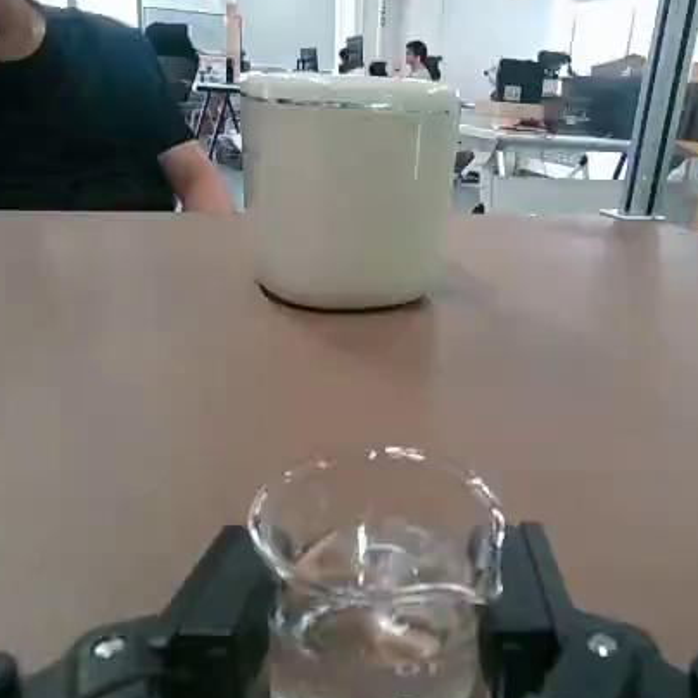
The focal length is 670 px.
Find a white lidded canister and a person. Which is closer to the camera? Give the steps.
White lidded canister: at (351, 185), depth: about 38.7 cm
Person: at (14, 107), depth: about 101.2 cm
Comparison: 38.7 < 101.2
Answer: white lidded canister
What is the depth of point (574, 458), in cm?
27.7
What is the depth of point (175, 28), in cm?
514.3
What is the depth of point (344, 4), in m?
5.945
